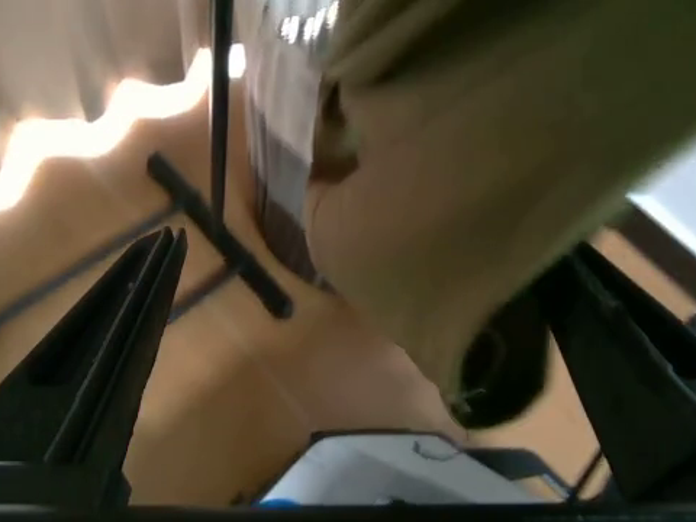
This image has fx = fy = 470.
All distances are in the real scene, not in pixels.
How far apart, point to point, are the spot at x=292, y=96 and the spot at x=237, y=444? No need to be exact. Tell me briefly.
0.51 m

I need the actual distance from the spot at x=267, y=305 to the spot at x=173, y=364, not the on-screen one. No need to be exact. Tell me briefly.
0.18 m

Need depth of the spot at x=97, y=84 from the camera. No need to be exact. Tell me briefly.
Close to 0.78 m.

